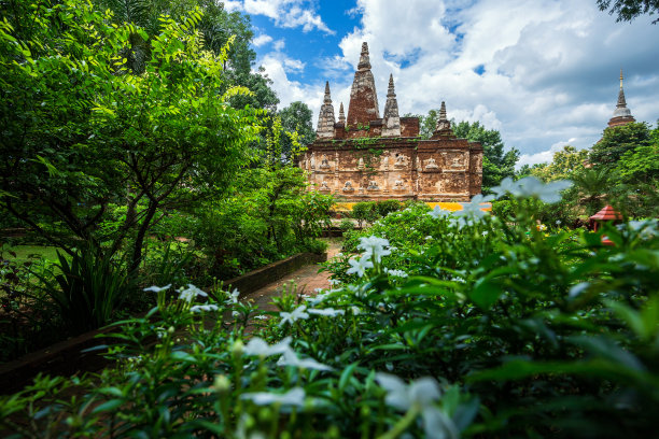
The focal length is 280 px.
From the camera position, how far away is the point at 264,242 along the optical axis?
5.21 m

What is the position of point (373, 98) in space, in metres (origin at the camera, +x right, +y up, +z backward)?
(2.69, 7.47, -17.00)

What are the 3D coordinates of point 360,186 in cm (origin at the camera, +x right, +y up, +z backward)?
(173, 185, -1555)

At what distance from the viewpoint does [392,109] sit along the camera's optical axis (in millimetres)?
15695

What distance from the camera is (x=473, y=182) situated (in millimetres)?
15445

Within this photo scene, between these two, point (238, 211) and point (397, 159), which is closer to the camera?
point (238, 211)

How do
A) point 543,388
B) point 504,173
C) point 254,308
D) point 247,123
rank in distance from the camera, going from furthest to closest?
point 504,173, point 247,123, point 254,308, point 543,388

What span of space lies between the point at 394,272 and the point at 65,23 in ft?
11.0

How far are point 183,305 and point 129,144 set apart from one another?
221cm

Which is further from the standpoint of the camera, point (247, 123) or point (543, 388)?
point (247, 123)

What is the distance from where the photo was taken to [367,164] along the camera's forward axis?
1533cm

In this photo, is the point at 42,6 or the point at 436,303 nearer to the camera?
the point at 436,303

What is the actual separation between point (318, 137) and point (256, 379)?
17.1 meters

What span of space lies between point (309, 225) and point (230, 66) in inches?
775

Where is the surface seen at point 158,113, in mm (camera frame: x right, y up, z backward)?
(-1472, 915, -2379)

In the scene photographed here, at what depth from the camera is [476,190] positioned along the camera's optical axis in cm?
1496

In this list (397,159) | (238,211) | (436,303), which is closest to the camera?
(436,303)

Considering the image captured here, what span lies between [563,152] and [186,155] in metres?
35.3

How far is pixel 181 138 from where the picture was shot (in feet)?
8.41

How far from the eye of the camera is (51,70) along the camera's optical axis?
2057 millimetres

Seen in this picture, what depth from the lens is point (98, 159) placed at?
2441 millimetres

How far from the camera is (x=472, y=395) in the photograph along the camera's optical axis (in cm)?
59

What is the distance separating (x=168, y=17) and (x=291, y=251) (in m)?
4.30
